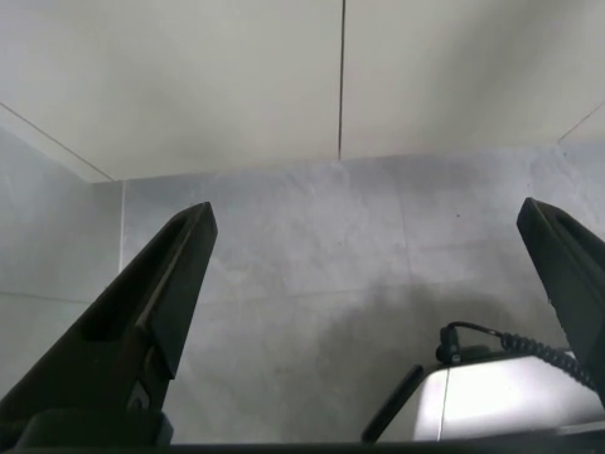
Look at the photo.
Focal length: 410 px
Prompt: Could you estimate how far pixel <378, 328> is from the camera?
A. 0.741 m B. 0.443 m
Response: A

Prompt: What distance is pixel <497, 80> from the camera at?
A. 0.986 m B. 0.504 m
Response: B

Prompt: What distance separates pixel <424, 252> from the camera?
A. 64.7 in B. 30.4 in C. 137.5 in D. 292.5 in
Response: B

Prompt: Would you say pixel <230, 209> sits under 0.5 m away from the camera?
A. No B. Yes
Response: A

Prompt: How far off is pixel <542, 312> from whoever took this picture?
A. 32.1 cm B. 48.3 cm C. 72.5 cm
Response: C

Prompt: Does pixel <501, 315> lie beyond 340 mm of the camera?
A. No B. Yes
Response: B

